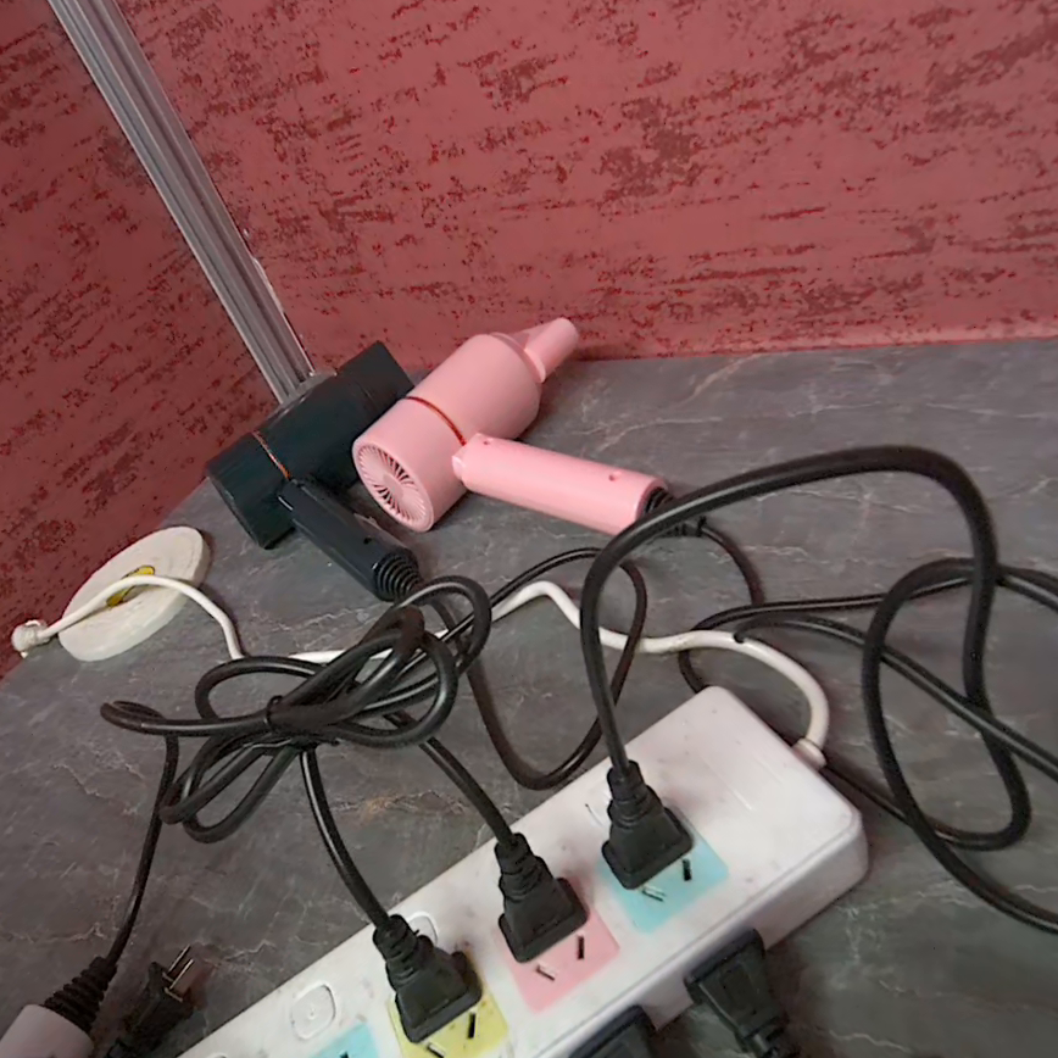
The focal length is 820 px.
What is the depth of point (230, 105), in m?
0.651
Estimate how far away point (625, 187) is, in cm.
51.5
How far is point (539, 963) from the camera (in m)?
0.267
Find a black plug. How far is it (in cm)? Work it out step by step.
Location: (545, 913)
Opposite edges: (497, 843), (555, 944)
Size in pixels = sqrt((555 - 497)^2 + (944 - 843)^2) = 116 px
True size ≈ 3.9 cm
Depth = focal length * true size / size in pixels = 820 * 3.9 / 116 = 27.6 cm
